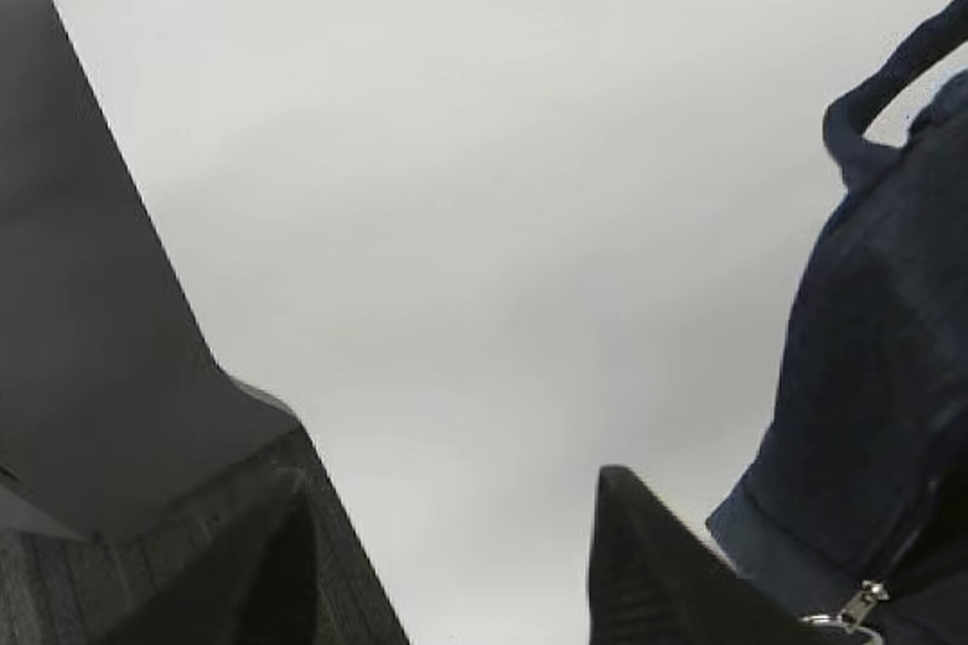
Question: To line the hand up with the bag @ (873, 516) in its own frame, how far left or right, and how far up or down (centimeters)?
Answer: 11.0 centimeters to the right and 6.0 centimeters down

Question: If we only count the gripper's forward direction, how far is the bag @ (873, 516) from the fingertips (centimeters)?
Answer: 8.5 centimeters

